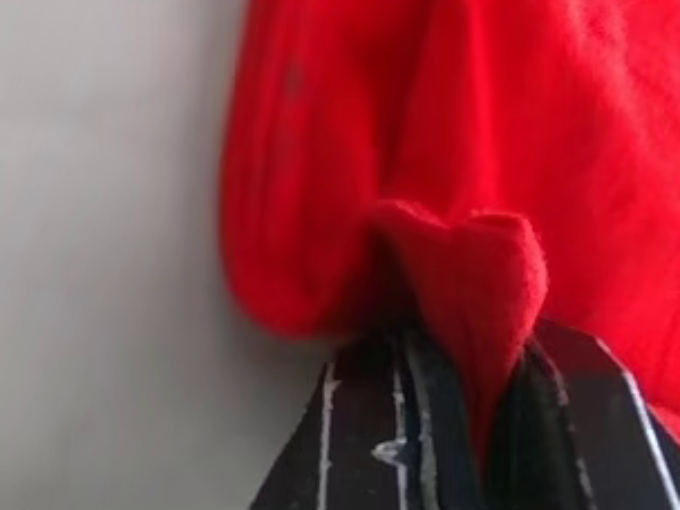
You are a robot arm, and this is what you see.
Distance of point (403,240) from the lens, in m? In camera coordinates, point (403,240) has a depth of 0.082 metres.
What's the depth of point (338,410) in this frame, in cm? The estimated depth of point (338,410) from the camera is 7.2 centimetres.
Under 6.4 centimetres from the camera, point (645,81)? no
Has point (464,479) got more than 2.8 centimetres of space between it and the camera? yes
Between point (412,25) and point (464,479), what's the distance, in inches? From point (412,25) to point (464,479) it is 2.4 inches.
